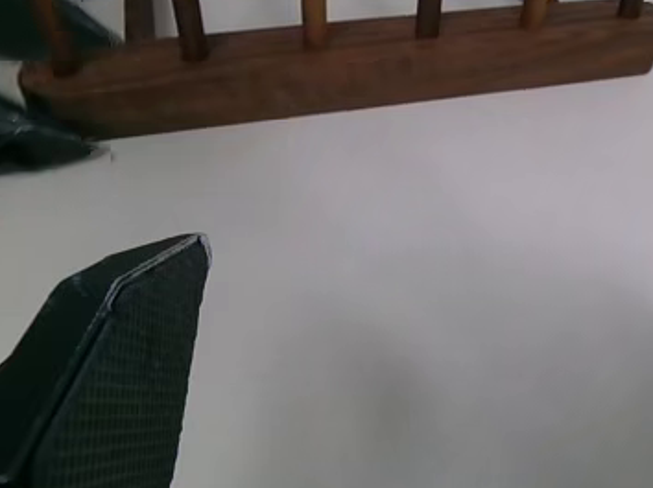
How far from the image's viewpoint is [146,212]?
0.696 ft

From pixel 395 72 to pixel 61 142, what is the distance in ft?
0.339

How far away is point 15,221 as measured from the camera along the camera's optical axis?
0.210 m

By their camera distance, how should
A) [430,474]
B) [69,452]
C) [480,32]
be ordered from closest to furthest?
[69,452] < [430,474] < [480,32]

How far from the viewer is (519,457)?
15.5cm

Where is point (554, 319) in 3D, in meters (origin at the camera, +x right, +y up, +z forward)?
(0.056, -0.019, 0.177)

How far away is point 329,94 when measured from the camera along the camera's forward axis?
0.234m

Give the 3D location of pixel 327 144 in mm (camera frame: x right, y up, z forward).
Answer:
(1, 31, 228)

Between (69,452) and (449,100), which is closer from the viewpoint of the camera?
(69,452)

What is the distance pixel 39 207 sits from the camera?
214 millimetres

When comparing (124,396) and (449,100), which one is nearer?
(124,396)

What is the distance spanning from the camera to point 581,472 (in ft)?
0.492

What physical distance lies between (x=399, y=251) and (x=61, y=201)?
0.098m

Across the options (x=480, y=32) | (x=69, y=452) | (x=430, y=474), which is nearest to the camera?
(x=69, y=452)

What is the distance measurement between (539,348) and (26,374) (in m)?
0.131

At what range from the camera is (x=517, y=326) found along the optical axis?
17.7 cm

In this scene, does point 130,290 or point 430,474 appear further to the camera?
point 430,474

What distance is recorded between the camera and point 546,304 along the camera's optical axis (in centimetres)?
18.0

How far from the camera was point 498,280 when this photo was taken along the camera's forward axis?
0.614ft

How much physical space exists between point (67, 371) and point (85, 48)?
188 mm

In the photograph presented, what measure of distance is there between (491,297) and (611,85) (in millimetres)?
111

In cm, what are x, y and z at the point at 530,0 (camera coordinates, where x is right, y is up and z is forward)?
(6.6, 7.9, 22.7)

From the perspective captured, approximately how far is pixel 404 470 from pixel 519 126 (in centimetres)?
12.4
